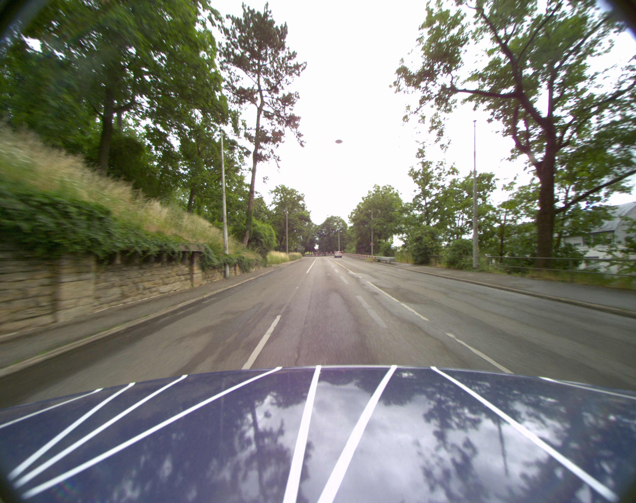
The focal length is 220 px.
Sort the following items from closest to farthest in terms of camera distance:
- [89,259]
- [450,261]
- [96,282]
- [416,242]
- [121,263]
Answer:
[89,259], [96,282], [121,263], [450,261], [416,242]

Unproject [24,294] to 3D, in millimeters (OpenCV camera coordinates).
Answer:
(-5811, 800, 4400)

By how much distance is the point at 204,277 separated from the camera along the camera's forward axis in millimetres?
11183

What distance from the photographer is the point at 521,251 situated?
55.9 feet

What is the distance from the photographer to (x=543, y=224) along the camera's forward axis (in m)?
9.82

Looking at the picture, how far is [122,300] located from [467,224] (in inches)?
1338

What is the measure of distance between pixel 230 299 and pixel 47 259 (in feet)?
15.6

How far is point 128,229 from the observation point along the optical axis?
6732 mm

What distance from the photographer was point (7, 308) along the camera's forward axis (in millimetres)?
4168

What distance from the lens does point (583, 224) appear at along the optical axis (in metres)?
14.5

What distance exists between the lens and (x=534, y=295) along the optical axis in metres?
7.33

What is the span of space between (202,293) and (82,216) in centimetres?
492

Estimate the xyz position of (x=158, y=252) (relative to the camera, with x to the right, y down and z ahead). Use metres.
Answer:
(-5.50, -0.06, 7.63)

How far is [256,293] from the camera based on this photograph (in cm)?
952

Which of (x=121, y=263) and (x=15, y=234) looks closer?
(x=15, y=234)

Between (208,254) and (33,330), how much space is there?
21.2 ft

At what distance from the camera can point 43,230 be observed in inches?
172

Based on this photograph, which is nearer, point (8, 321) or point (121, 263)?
point (8, 321)

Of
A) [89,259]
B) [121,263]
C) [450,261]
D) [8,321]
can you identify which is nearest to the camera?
[8,321]

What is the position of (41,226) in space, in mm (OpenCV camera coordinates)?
(-5501, -546, 4415)

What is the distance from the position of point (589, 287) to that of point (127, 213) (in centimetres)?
1571

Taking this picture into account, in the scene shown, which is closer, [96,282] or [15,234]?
[15,234]

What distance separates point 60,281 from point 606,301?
1387 cm
